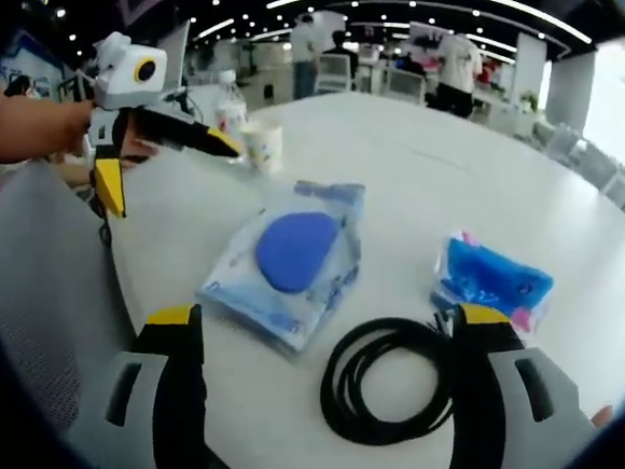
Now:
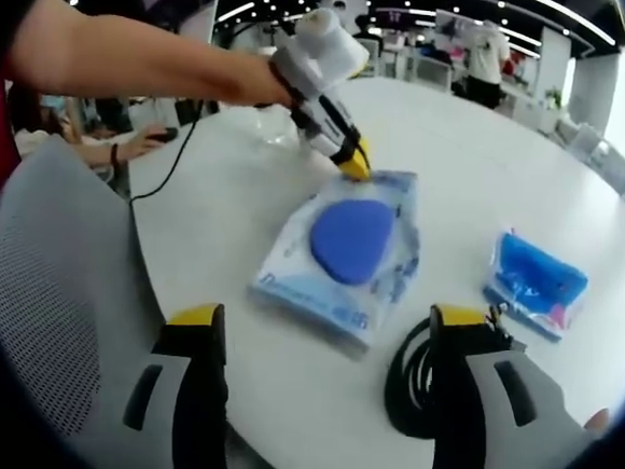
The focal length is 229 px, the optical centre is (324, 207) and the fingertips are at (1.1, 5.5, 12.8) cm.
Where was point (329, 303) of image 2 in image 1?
[266, 310]
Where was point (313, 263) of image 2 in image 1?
[255, 272]
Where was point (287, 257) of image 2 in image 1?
[232, 266]
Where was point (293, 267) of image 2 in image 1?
[237, 276]
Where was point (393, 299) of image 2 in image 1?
[329, 306]
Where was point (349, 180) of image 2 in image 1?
[297, 194]
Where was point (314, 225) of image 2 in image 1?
[260, 237]
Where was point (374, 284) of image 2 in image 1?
[310, 292]
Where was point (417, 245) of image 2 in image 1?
[358, 255]
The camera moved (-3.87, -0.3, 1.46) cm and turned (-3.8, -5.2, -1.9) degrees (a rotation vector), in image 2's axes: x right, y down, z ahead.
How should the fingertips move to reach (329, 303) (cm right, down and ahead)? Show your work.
In image 1: (266, 310)
Lens distortion: too large to triangulate
Depth by eye: about 16.7 cm
Right of the camera: about 0.4 cm
Down from the camera: about 7.4 cm
From the fingertips = (right, down, depth) - fingertips = (0.4, 7.4, 16.7) - (1.1, 5.5, 12.8) = (-0.7, 1.9, 3.9) cm
Between the fingers? no
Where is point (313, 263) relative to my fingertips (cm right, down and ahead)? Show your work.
In image 1: (255, 272)
Lens distortion: too large to triangulate
Depth by eye: about 20.2 cm
Right of the camera = (x - centre x) * depth / focal length = (313 - 324) * 20.2 / 229 = -1.0 cm
Down from the camera = (y - centre y) * depth / focal length = (263 - 207) * 20.2 / 229 = 4.9 cm
From the fingertips = (right, down, depth) - fingertips = (-1.0, 4.9, 20.2) - (1.1, 5.5, 12.8) = (-2.1, -0.6, 7.4) cm
Between the fingers? no
